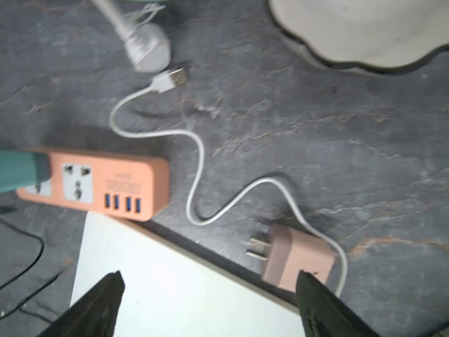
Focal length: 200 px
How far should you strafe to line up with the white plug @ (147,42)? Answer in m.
0.046 m to the left or so.

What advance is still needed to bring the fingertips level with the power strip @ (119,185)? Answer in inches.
Around 3.4 in forward.

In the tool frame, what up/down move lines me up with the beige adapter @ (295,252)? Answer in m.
Move 0.032 m down.

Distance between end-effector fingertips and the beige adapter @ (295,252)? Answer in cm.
My estimate: 8.6 cm.

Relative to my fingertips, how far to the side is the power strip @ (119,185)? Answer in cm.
It comes to 8.1 cm to the left.

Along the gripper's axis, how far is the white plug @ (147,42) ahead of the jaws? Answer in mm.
Close to 102 mm.

